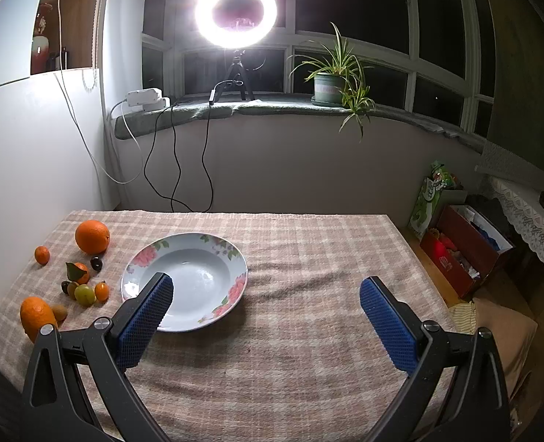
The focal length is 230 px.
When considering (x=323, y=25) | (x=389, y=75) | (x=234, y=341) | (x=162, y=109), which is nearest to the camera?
(x=234, y=341)

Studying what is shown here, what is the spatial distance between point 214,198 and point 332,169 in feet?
1.34

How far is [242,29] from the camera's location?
553 millimetres

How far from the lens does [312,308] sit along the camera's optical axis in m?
0.28

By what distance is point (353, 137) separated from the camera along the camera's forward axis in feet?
2.14

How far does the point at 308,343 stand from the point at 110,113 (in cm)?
85.6

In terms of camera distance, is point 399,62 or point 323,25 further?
point 399,62

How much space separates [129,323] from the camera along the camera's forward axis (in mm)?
65

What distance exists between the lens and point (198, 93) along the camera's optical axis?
4.049ft

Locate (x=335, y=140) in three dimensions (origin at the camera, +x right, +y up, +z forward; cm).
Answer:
(19.9, 25.1, 65.8)

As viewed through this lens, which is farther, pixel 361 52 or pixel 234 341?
pixel 361 52

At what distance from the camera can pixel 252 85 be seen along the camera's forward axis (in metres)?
1.24

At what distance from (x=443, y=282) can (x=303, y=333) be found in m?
0.69

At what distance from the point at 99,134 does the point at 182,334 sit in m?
0.71

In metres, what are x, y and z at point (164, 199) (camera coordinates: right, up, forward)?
(-0.374, 0.071, 0.723)

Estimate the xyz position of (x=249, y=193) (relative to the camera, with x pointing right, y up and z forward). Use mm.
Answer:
(-75, 91, 746)

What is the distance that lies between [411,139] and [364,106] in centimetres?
30.9

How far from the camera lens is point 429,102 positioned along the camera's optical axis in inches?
48.21

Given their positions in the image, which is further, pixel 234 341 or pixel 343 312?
pixel 343 312

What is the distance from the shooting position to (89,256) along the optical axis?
32.3 centimetres

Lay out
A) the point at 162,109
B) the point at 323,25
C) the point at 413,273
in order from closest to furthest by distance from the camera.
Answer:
the point at 413,273 → the point at 162,109 → the point at 323,25

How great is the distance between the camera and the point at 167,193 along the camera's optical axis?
27.95 inches

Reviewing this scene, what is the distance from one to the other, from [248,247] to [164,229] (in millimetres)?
174
